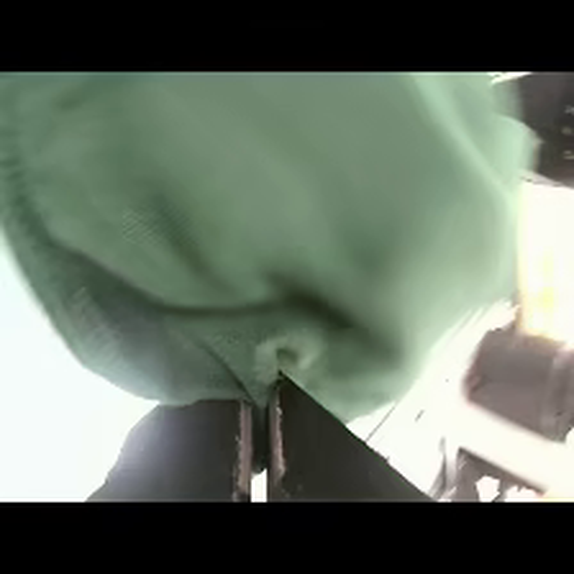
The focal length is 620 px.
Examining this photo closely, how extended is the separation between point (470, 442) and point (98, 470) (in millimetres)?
426

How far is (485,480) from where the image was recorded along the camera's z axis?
0.594m

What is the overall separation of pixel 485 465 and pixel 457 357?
11.2 cm

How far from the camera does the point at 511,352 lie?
56.6cm

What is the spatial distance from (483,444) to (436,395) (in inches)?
3.49

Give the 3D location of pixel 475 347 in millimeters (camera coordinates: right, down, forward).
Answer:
(196, 48, 581)

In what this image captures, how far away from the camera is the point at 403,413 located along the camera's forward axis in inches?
18.49

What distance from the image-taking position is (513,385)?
1.837 feet

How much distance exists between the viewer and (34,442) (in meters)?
0.217

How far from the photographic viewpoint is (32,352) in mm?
211

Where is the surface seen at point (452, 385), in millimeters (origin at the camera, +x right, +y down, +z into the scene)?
(165, 79, 550)

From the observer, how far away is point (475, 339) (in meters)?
0.579

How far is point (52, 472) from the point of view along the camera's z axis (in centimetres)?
22.4

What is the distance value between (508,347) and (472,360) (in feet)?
0.112

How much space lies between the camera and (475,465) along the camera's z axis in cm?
58.7

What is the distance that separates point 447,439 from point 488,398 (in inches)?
2.22

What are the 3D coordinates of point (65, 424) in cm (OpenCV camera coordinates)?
(-7.4, 4.7, 22.6)
